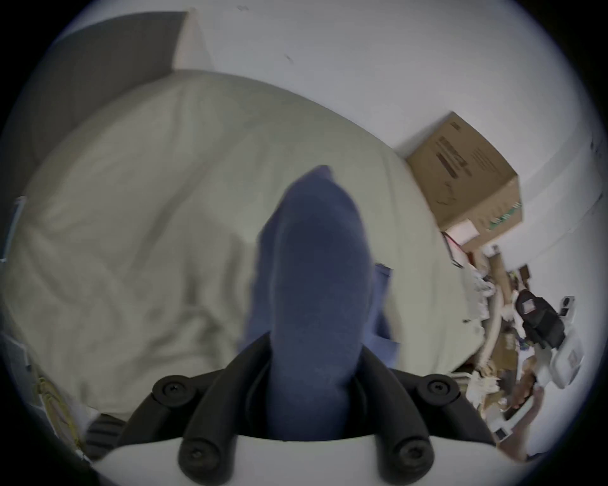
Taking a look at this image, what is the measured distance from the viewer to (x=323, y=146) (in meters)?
0.490

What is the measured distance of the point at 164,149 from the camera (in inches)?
9.53

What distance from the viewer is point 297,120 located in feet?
1.689

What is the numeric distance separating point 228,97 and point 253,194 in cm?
45.3

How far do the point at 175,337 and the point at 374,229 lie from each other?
0.421 m

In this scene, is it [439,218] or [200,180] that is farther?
[439,218]

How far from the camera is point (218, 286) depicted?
0.655 ft

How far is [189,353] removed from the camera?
0.148 m

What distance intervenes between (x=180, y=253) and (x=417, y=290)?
19.78 inches

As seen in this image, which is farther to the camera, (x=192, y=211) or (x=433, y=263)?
(x=433, y=263)

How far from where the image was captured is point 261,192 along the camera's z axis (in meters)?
0.297

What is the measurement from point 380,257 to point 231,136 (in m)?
0.425

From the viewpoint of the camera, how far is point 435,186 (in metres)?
0.776

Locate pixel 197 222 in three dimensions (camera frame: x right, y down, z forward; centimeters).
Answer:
(-14.8, -3.0, 22.1)

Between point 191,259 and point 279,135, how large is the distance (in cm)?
38.2

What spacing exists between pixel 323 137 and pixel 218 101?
1.176 feet

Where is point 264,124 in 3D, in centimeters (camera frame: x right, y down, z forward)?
(-10.8, -33.0, 41.8)

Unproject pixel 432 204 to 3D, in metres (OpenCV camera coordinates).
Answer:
(0.672, -0.205, 0.777)

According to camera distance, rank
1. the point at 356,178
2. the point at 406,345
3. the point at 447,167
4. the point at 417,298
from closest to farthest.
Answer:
the point at 406,345
the point at 417,298
the point at 356,178
the point at 447,167

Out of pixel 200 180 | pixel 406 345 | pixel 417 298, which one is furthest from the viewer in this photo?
pixel 417 298

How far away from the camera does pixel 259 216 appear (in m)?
0.273

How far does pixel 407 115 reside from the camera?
29.95 inches
